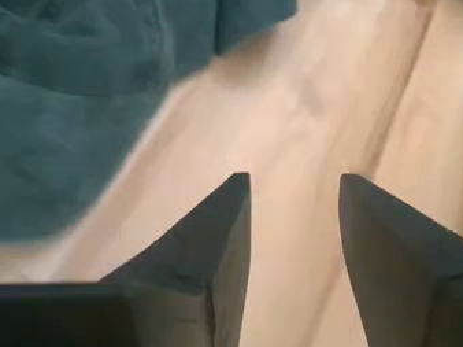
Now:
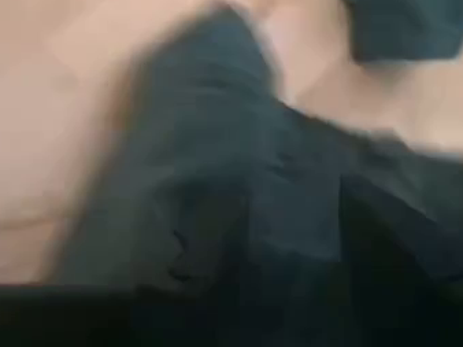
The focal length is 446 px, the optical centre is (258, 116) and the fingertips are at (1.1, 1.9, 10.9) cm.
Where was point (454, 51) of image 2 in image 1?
[291, 11]
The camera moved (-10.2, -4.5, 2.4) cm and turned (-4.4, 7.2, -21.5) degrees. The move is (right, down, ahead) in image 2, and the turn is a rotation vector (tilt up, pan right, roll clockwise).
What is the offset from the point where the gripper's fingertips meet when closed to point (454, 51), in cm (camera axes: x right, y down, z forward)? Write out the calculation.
Match in image 1: (291, 11)
Lens distortion: small
With the camera's turn undone = (291, 11) rotated by (4.4, -7.2, 21.5) degrees = (279, -15)
Parallax in x = 279 - 454 = -175 px
Pixels from centre = 279 - 258 = 21 px
Depth = (focal length · move right - pixels from centre · move ahead) / parallax = (446 · (-10.2) - 21 · 2.4) / (-175) = (-4549.2 - 50.4) / (-175) = -4599.6 / (-175) = 26.3 cm
Right of the camera = (x - centre x) · depth / focal length = (454 - 258) · 26.3 / 446 = 11.6 cm
Down from the camera = (y - centre y) · depth / focal length = (51 - 116) · 26.3 / 446 = -3.8 cm
Offset = (right, down, depth) - fingertips = (11.6, -3.8, 26.3) - (1.1, 1.9, 10.9) = (10.5, -5.7, 15.4) cm
Between the fingers? no
